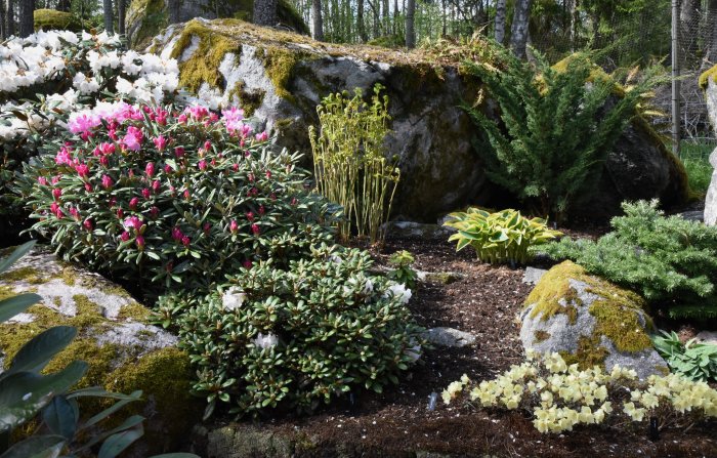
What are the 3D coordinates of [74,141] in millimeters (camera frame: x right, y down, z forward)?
(-1758, -539, 3977)

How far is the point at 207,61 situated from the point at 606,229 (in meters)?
3.84

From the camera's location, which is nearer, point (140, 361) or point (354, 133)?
point (140, 361)

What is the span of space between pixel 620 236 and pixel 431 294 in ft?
4.13

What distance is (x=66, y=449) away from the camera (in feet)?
3.93

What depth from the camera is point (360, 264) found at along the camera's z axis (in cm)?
336

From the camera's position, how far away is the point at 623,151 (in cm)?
622

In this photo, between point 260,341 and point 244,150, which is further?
point 244,150

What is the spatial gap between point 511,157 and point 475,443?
3.51 metres

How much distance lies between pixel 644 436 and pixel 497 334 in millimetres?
1096

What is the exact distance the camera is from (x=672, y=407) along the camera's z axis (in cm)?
268

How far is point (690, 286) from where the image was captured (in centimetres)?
343

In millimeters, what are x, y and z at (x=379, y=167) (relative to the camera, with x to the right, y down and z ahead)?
(173, -506, 5297)

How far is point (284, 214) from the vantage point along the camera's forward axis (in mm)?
3775

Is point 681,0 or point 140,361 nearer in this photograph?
point 140,361

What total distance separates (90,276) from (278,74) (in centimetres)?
251

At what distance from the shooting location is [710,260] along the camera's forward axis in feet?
11.6

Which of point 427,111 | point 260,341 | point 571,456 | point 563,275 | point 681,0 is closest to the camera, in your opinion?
point 571,456

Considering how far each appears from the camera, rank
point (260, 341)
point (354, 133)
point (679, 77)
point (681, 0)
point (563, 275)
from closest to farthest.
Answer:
point (260, 341)
point (563, 275)
point (354, 133)
point (679, 77)
point (681, 0)

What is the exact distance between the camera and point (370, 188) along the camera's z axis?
15.9ft

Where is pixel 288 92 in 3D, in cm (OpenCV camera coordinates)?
(-57, -111, 523)

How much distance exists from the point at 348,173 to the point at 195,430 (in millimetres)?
2577

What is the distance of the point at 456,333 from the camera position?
3.54m
